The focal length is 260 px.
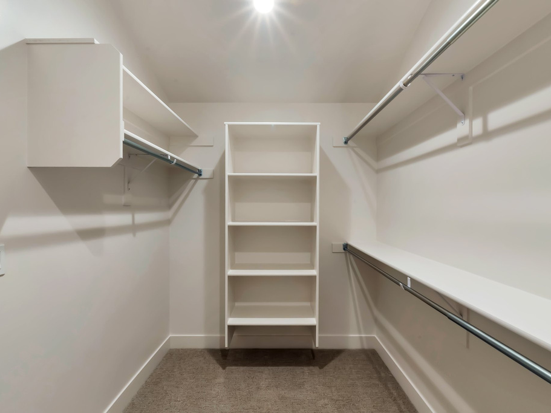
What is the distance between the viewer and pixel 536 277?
3.03ft

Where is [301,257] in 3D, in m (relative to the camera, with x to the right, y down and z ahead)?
(0.24, 0.46, 2.36)

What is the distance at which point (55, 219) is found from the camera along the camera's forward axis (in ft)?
3.89

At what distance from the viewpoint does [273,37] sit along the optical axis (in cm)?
187

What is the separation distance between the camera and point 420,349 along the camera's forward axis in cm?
165

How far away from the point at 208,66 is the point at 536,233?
2205 mm

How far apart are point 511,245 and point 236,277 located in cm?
188

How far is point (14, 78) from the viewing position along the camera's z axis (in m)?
0.99

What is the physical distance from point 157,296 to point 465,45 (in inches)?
98.8

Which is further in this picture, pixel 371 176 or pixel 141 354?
pixel 371 176

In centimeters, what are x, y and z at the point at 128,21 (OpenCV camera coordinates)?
(-95, -119, 171)

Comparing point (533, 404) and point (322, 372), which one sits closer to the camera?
point (533, 404)

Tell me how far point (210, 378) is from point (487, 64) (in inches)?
100

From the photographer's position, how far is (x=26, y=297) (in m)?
1.05

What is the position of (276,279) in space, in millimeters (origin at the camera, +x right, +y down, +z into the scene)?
(14, 658, 2361)

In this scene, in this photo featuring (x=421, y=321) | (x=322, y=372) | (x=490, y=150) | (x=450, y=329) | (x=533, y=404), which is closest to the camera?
(x=533, y=404)

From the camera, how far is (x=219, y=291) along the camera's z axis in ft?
7.95

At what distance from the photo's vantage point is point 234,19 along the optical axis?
1752 mm

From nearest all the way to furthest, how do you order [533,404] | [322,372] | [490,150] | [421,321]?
[533,404] → [490,150] → [421,321] → [322,372]

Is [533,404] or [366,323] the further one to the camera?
[366,323]

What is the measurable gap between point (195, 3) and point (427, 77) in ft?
4.79

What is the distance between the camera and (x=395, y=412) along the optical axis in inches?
64.5

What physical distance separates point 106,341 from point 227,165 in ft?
4.35
